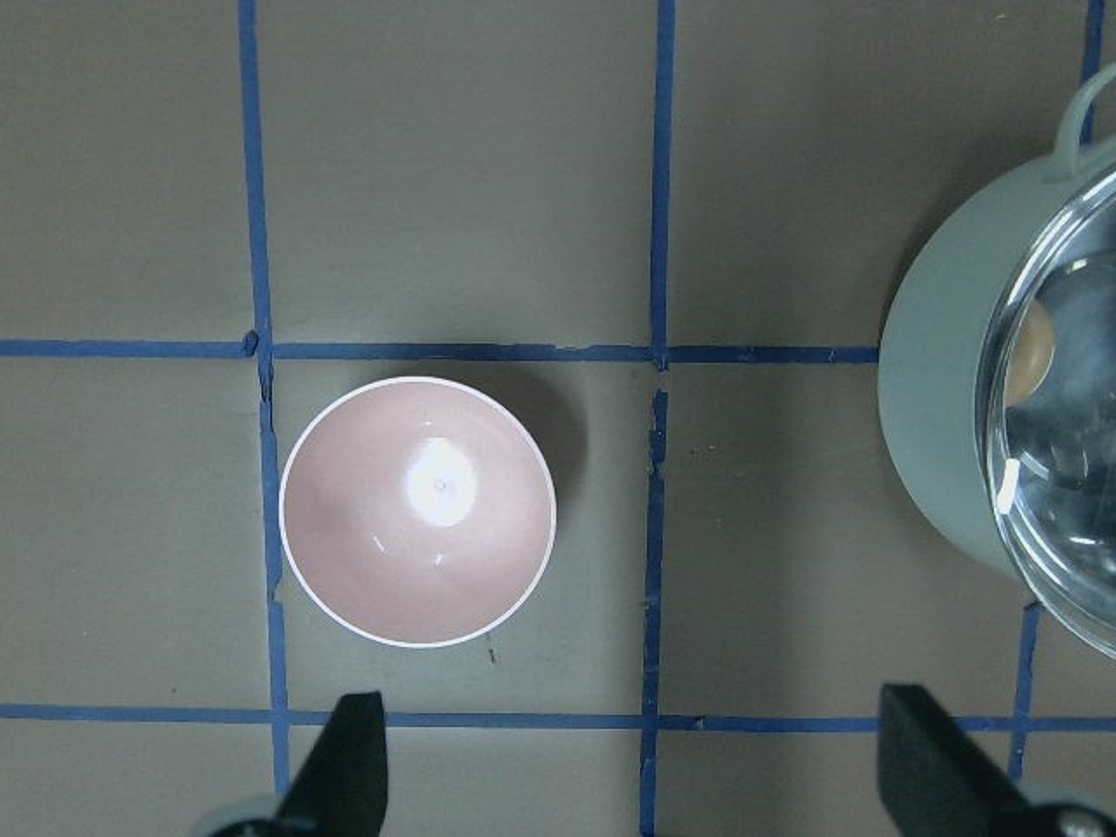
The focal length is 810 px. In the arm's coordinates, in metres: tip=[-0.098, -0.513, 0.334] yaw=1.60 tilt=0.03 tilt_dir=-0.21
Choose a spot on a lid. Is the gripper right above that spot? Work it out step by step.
Lid: pixel (1048, 408)
Where the gripper would land: (586, 440)
Gap right in the picture ~ 0.255 m
Gap up in the picture ~ 0.023 m
Picture right, in the arm's axes = (cos(yaw), sin(yaw)) = (cos(1.60), sin(1.60)) = (-0.029, 1.000)
Picture up, in the arm's axes = (-sin(yaw), cos(yaw)) = (-1.000, -0.029)
Move = gap right * picture right + gap up * picture up = 0.255 * (-0.029, 1.000) + 0.023 * (-1.000, -0.029) = (-0.030, 0.254) m
New position = tip + move = (-0.098, -0.513) + (-0.030, 0.254) = (-0.128, -0.259) m
Length of the move = sqrt((-0.030)**2 + 0.254**2) = 0.256 m
Lined up (within 0.02 m)? 0.256 >= 0.02, so no
